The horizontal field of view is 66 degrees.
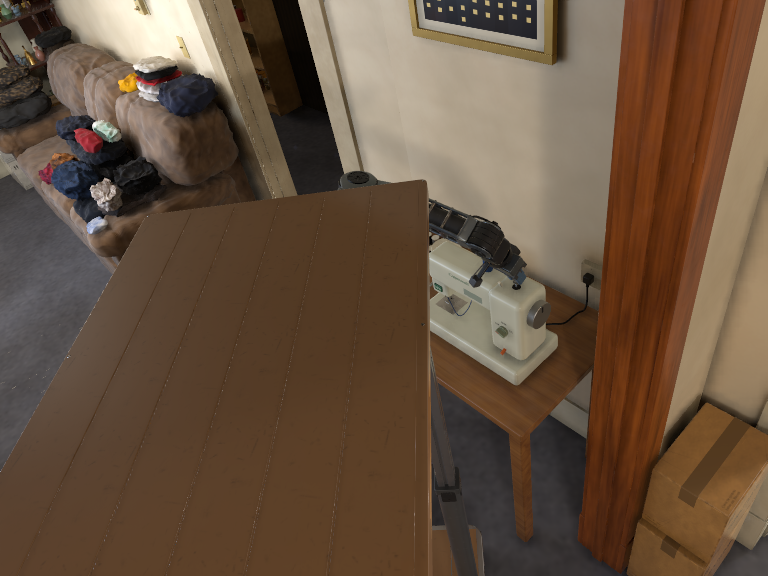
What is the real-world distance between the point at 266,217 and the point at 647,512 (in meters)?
1.386

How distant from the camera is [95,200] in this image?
3322 millimetres

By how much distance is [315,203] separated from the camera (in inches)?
44.61

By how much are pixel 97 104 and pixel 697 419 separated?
3.679 meters

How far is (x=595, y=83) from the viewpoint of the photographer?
1.442 meters

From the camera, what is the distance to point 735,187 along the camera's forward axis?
1160 mm

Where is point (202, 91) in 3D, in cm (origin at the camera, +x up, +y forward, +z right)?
(100.0, 302.8, -92.4)

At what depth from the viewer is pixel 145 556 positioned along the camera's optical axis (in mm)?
669

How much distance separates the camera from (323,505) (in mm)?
675

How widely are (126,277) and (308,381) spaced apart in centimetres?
46.6

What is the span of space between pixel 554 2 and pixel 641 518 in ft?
4.730

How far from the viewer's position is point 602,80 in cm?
142.3

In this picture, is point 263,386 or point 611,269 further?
point 611,269

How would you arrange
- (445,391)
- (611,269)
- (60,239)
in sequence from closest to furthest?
(611,269) → (445,391) → (60,239)

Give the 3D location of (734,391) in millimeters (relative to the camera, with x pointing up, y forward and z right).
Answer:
(-291, 1673, 986)

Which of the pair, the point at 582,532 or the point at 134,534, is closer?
the point at 134,534

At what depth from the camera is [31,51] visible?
16.412ft

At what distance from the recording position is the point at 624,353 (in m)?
1.321

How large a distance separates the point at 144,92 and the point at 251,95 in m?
0.723

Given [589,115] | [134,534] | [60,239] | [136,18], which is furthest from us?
[60,239]

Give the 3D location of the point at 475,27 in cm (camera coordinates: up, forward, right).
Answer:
(70.0, 159.9, 24.6)

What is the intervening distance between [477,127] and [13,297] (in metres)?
3.410

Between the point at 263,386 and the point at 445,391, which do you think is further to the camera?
the point at 445,391
